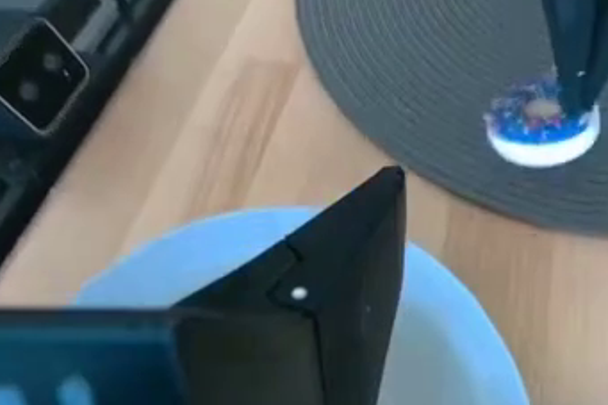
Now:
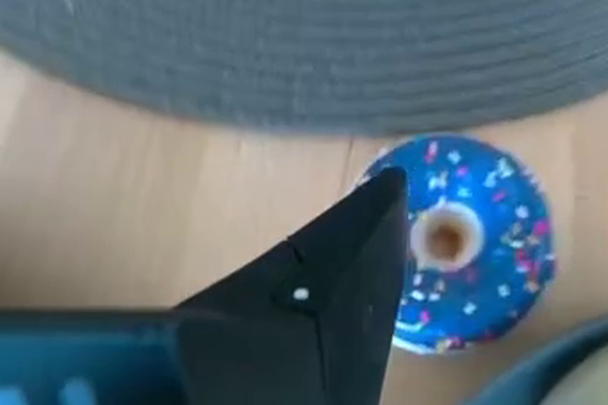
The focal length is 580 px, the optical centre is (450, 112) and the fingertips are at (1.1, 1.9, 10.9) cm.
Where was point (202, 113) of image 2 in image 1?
[549, 223]
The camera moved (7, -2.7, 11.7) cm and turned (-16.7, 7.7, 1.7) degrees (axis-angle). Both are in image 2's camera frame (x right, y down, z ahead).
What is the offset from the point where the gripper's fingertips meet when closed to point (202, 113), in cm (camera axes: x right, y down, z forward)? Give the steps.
Match in image 1: (549, 223)
Lens distortion: small
With the camera's turn undone = (549, 223) rotated by (16.7, -7.7, -1.7) degrees = (470, 50)
Shift in x = 470 − 202 = 268 px
Pixels from centre = 470 − 450 = 20 px
Depth = (focal length × move right − pixels from centre × move ahead) / shift = (580 × 7 − 20 × 11.7) / 268 = (4060 − 234) / 268 = 3826 / 268 = 14.3 cm
Right of the camera = (x − centre x) × depth / focal length = (202 − 450) × 14.3 / 580 = -6.1 cm
Down from the camera = (y − centre y) × depth / focal length = (113 − 112) × 14.3 / 580 = 0.0 cm
From the fingertips = (right, down, depth) − fingertips = (-6.1, 0.0, 14.3) − (1.1, 1.9, 10.9) = (-7.2, -1.9, 3.4) cm
Between the fingers? no
